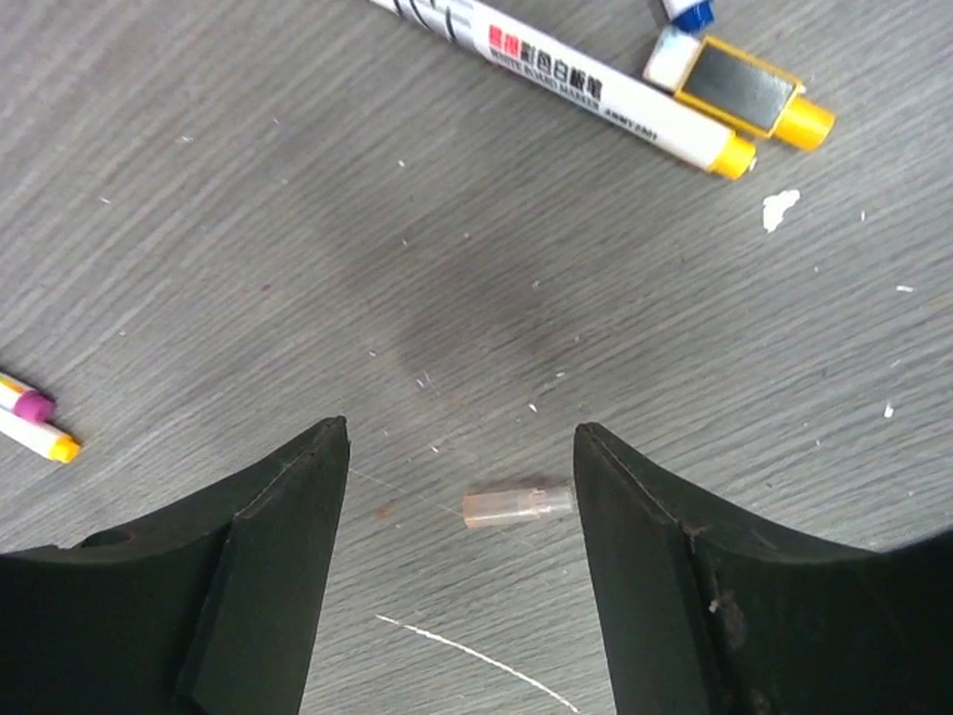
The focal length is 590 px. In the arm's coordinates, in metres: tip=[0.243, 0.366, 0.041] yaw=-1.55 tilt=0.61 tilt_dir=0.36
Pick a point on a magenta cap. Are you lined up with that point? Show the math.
Magenta cap: at (34, 405)
Going straight down, the gripper lands at: (482, 396)
Offset right in the image ≈ -0.157 m
Offset up in the image ≈ -0.013 m
Image right, in the arm's axes = (cos(yaw), sin(yaw)) = (cos(-1.55), sin(-1.55)) = (0.021, -1.000)
Image up, in the arm's axes = (-sin(yaw), cos(yaw)) = (1.000, 0.021)
Move = offset right × image right + offset up × image up = -0.157 × (0.021, -1.000) + (-0.013) × (1.000, 0.021) = (-0.016, 0.157) m
New position = tip + move = (0.243, 0.366) + (-0.016, 0.157) = (0.227, 0.523) m
Length of the move = √((-0.016)² + 0.157²) = 0.158 m
Lined up (within 0.02 m)? 0.158 ≥ 0.02, so no
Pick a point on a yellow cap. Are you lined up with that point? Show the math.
Yellow cap: at (806, 122)
Going straight down, the gripper lands at: (482, 396)
Offset right in the image ≈ 0.075 m
Offset up in the image ≈ 0.074 m
Image right, in the arm's axes = (cos(yaw), sin(yaw)) = (cos(-1.55), sin(-1.55)) = (0.021, -1.000)
Image up, in the arm's axes = (-sin(yaw), cos(yaw)) = (1.000, 0.021)
Move = offset right × image right + offset up × image up = 0.075 × (0.021, -1.000) + 0.074 × (1.000, 0.021) = (0.076, -0.073) m
New position = tip + move = (0.243, 0.366) + (0.076, -0.073) = (0.319, 0.293) m
Length of the move = √(0.076² + (-0.073)²) = 0.105 m
Lined up (within 0.02 m)? 0.105 ≥ 0.02, so no
